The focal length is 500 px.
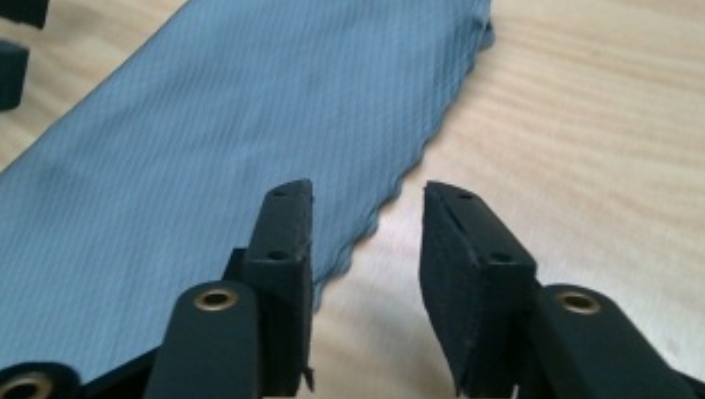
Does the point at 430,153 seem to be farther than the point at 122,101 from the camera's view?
No

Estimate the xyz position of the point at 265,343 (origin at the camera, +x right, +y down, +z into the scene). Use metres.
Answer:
(-0.013, 0.021, 0.072)

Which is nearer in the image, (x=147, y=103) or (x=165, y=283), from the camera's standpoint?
(x=165, y=283)

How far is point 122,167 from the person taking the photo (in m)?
0.166

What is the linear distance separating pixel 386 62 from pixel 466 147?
45 mm

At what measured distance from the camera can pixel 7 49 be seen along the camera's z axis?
14.0 cm

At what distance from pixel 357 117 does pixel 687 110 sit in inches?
3.83

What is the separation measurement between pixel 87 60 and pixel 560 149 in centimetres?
18.2

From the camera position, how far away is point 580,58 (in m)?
0.164

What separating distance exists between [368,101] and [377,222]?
4.6 cm

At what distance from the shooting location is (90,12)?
216 mm

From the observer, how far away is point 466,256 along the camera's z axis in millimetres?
74

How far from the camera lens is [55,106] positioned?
0.187 m

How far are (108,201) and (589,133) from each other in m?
0.151

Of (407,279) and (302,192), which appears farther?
(407,279)

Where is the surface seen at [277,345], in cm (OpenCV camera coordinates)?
(-1.1, 2.2, 7.4)

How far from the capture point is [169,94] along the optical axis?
18.1 centimetres

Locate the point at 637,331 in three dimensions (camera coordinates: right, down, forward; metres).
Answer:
(0.035, 0.016, 0.062)

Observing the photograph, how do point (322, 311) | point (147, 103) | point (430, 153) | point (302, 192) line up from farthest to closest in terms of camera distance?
point (147, 103), point (430, 153), point (322, 311), point (302, 192)

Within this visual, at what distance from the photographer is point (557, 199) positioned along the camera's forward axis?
13.9cm

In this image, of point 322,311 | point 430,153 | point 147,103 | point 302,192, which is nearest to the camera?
point 302,192

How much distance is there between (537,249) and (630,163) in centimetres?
3.9

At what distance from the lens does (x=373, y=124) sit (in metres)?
0.161
